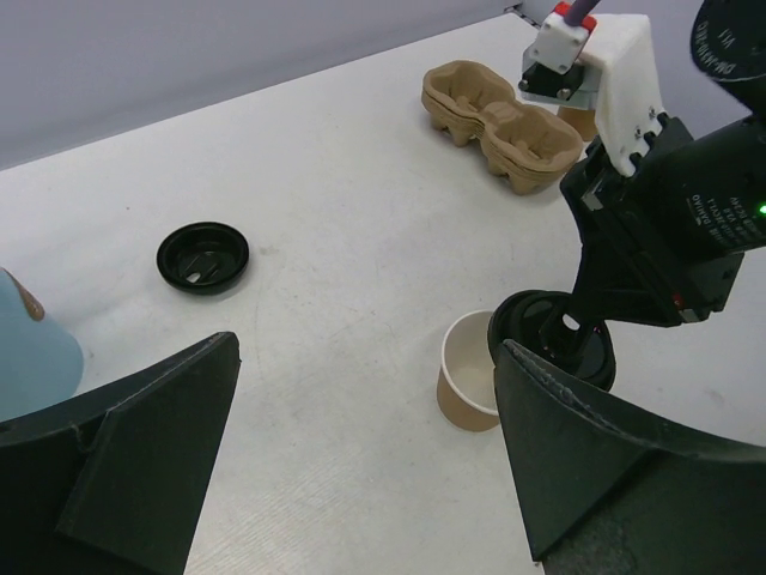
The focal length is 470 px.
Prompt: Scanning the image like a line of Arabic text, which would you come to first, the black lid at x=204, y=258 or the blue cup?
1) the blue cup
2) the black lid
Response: 2

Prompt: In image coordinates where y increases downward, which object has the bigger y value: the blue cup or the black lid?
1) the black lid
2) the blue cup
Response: 2

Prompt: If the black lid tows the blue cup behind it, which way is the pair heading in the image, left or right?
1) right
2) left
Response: 1

